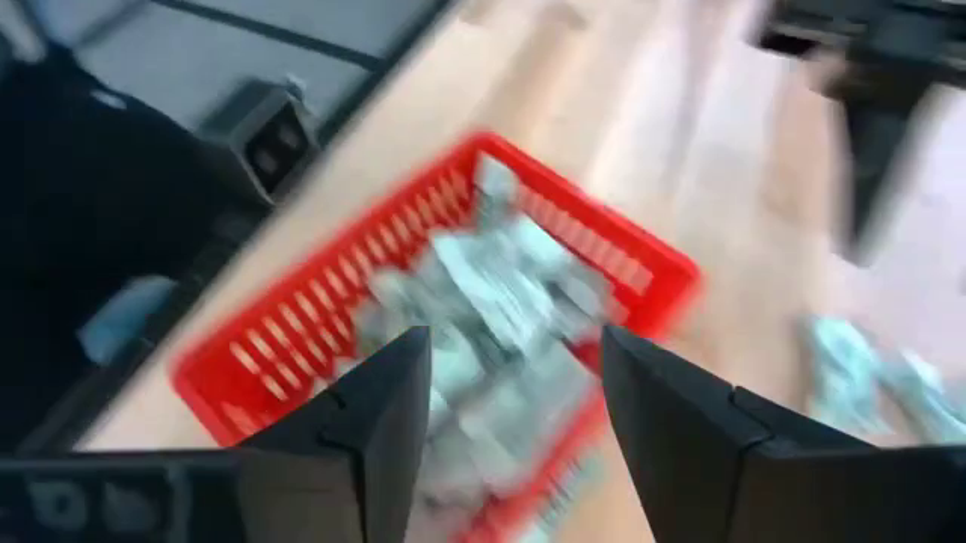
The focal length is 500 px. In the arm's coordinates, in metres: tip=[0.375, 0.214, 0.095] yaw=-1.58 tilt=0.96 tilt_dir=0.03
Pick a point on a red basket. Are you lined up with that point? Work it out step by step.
Red basket: at (219, 382)
Going straight down, the gripper lands at: (521, 440)
Gap right in the picture ≈ -0.097 m
Gap up in the picture ≈ 0.012 m
Picture right, in the arm's axes = (cos(yaw), sin(yaw)) = (cos(-1.58), sin(-1.58)) = (-0.009, -1.000)
Picture up, in the arm's axes = (-sin(yaw), cos(yaw)) = (1.000, -0.009)
Move = gap right × picture right + gap up × picture up = -0.097 × (-0.009, -1.000) + 0.012 × (1.000, -0.009) = (0.013, 0.097) m
Target = tip + move = (0.375, 0.214) + (0.013, 0.097) = (0.388, 0.311) m
Length of the move = √(0.013² + 0.097²) = 0.098 m
Lined up (within 0.02 m)? 0.098 ≥ 0.02, so no
